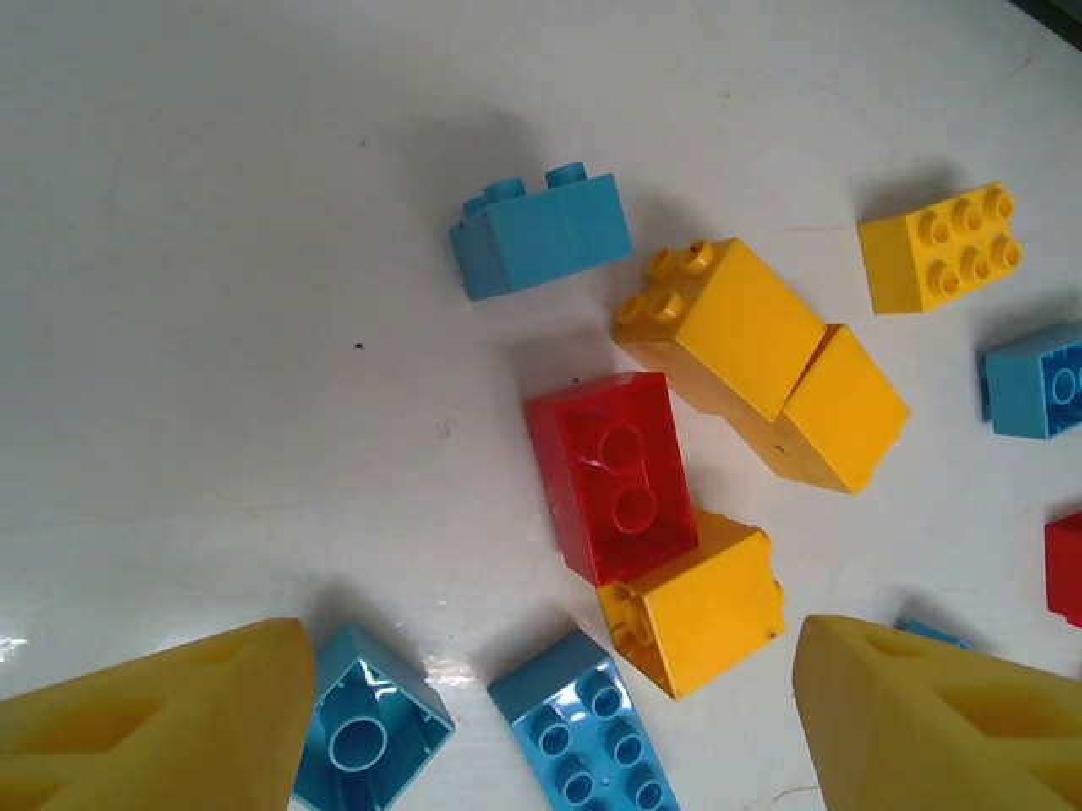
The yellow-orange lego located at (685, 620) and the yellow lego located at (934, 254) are 14.3 cm apart.
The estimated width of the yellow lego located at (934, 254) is 3.0 cm.
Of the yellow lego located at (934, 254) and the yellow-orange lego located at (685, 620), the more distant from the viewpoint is the yellow lego.
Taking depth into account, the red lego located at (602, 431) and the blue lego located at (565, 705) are 7.1 cm apart.
